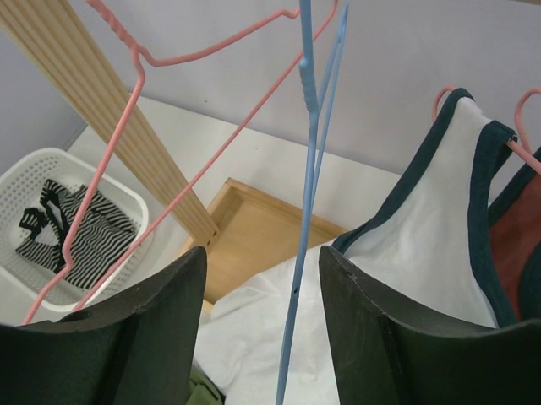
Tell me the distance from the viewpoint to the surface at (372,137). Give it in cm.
Its depth is about 63.0 cm.
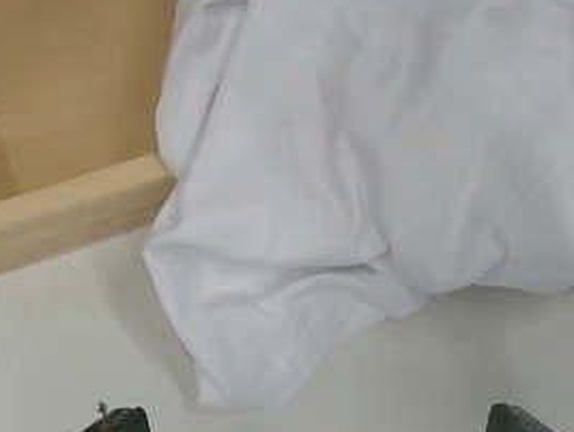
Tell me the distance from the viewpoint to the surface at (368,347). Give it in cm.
Its depth is about 47.7 cm.
